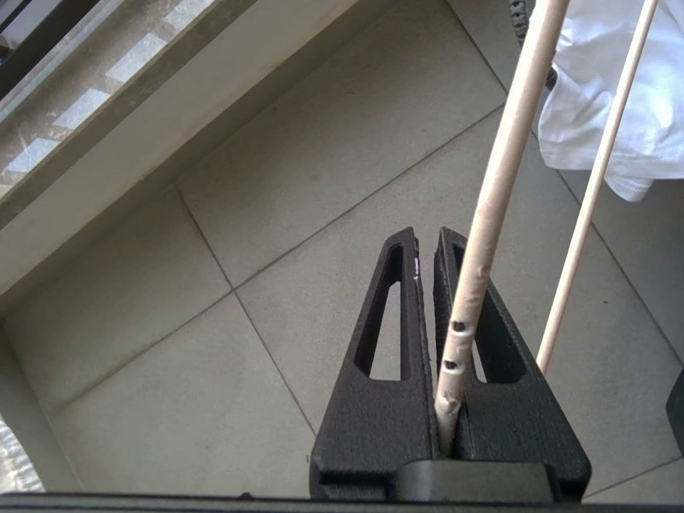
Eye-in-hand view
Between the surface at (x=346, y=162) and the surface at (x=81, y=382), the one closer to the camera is the surface at (x=346, y=162).
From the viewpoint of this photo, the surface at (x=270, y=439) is 95.8 cm away.
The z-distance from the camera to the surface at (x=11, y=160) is 72.8 cm.
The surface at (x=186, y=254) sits 96.9 cm from the camera.
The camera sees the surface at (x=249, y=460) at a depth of 98.2 cm.
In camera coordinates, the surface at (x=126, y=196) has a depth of 93.7 cm.
